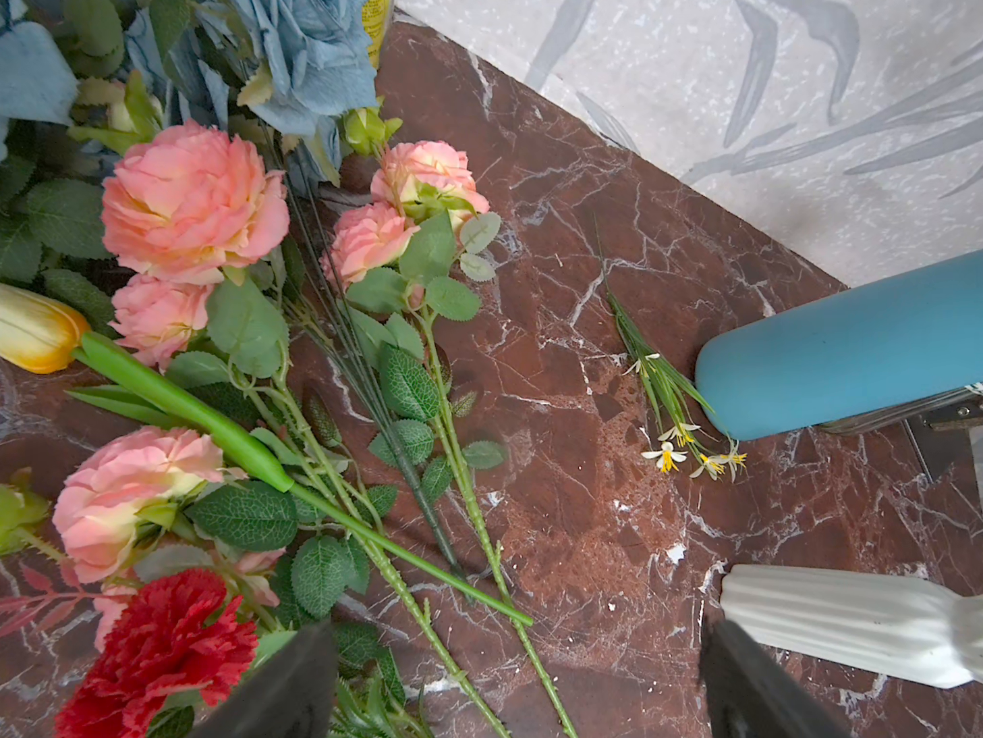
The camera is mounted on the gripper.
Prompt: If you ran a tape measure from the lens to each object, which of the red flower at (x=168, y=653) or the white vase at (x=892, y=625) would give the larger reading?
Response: the white vase

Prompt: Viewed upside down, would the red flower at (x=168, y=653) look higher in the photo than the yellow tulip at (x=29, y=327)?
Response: yes

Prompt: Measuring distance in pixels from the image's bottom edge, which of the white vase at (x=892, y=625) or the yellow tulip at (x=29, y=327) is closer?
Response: the white vase

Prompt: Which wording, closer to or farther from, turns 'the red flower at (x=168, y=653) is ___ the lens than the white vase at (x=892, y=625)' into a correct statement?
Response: closer to

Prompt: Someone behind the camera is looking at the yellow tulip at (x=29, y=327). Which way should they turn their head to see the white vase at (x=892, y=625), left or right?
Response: right

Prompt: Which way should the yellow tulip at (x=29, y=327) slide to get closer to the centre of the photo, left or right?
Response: right

